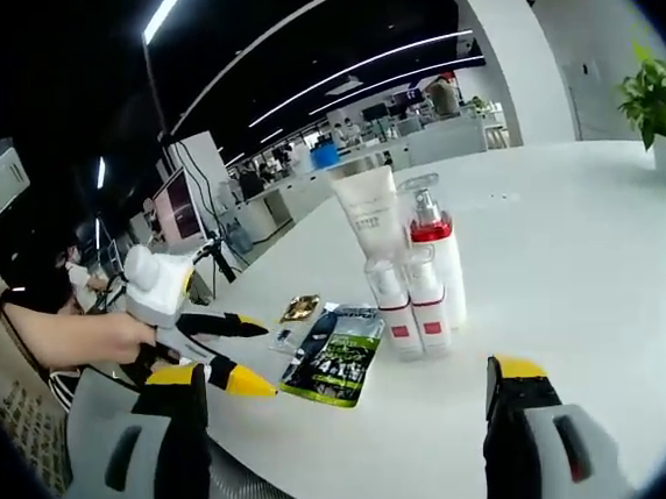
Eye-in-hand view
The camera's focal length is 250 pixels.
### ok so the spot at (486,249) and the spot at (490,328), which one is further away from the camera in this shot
It's the spot at (486,249).

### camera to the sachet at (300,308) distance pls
The depth is 0.411 m.

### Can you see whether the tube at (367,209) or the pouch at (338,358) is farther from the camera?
Farther: the pouch

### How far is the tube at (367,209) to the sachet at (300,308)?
Roughly 0.251 m in a straight line.

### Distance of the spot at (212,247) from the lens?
About 0.664 m from the camera.

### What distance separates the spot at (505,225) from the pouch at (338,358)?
Around 0.361 m.

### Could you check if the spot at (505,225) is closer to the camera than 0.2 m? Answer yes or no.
No.

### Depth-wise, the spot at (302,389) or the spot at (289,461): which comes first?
It's the spot at (289,461).

